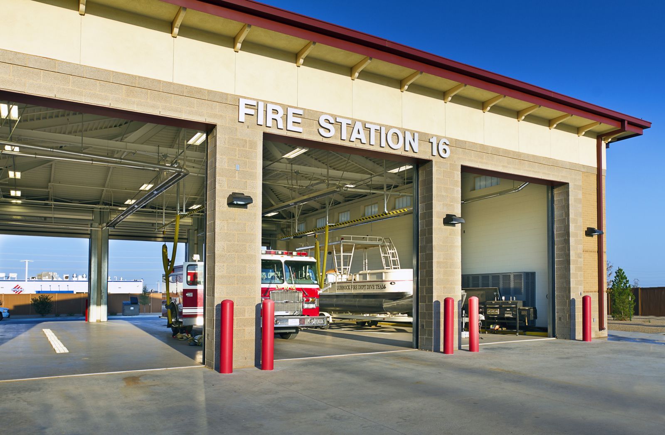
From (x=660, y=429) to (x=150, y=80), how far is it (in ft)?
27.4

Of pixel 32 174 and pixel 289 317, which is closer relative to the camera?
pixel 289 317

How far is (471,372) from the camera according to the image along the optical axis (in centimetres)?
879

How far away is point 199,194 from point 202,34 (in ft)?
56.9

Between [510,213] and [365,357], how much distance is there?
9894 millimetres

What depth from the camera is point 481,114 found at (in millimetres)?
13023

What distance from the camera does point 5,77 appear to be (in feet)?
25.4

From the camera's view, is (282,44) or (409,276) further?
(409,276)

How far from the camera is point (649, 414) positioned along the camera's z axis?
19.7 feet

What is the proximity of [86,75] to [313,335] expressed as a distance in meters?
10.5

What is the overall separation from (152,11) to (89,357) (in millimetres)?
6638

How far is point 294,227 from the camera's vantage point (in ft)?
106

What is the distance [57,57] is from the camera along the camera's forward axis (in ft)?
26.7

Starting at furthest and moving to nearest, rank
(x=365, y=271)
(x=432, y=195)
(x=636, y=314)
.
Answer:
(x=636, y=314), (x=365, y=271), (x=432, y=195)

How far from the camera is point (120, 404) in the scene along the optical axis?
6.31m

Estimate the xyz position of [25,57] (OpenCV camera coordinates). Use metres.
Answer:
(-4.48, -2.33, 7.89)

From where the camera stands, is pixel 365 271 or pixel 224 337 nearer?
pixel 224 337

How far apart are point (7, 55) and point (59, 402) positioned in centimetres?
493

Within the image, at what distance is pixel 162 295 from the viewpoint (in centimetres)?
4431

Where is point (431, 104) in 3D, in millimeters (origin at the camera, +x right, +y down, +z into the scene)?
(2220, -2533, 12164)

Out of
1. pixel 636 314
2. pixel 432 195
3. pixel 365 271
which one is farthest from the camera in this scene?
pixel 636 314

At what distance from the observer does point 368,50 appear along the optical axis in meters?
10.5

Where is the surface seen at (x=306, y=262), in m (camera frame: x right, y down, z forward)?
(-0.73, 1.24, 14.95)
